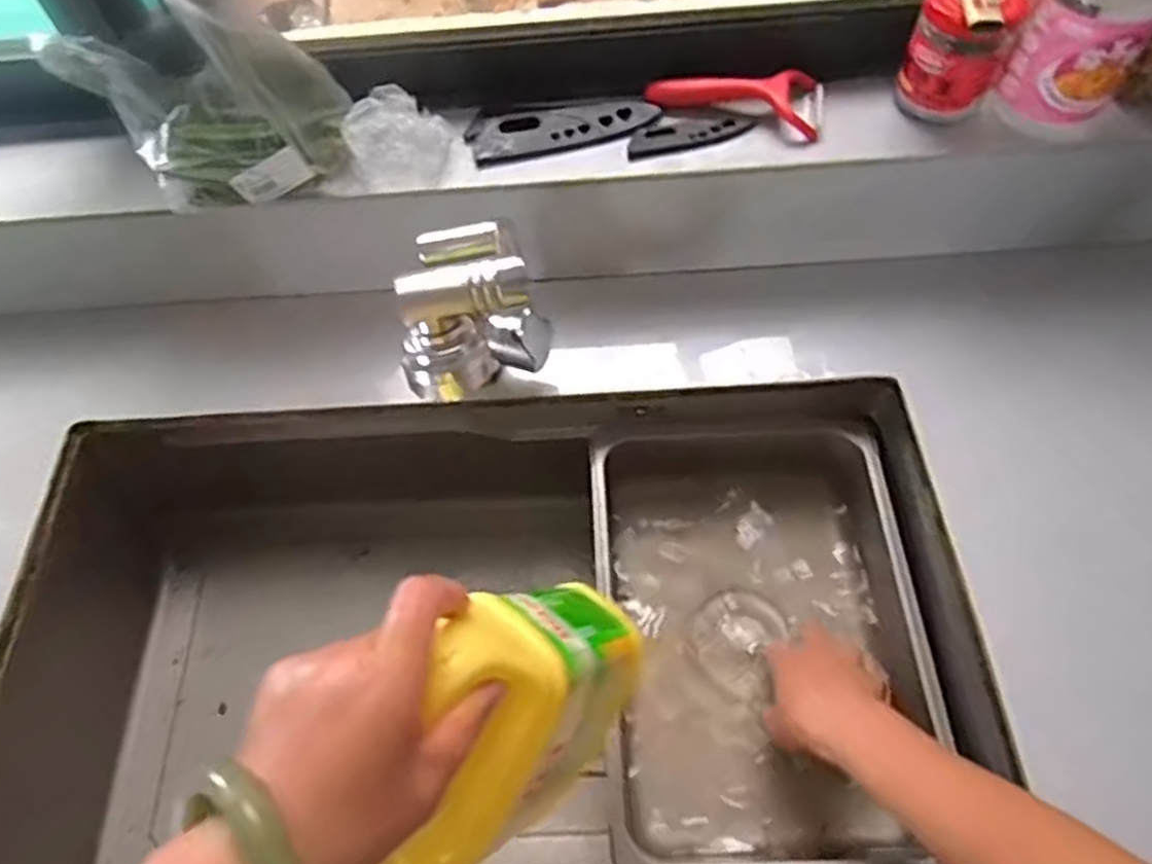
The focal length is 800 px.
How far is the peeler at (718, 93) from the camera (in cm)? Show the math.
Endpoints: (644, 90), (818, 131)
Real size ≈ 14.5 cm
Apparent size = √((818 - 644)² + (131 - 90)²) = 179 px
Depth = focal length × real size / apparent size = 800 × 14.5 / 179 = 64.8 cm
